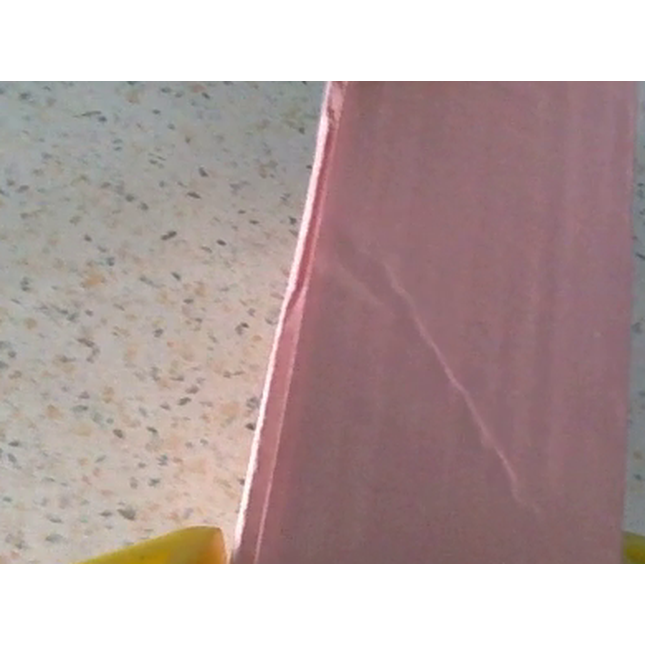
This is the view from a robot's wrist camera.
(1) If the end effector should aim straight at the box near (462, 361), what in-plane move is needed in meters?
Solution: right by 0.008 and up by 0.034
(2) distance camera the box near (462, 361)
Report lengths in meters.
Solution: 0.075
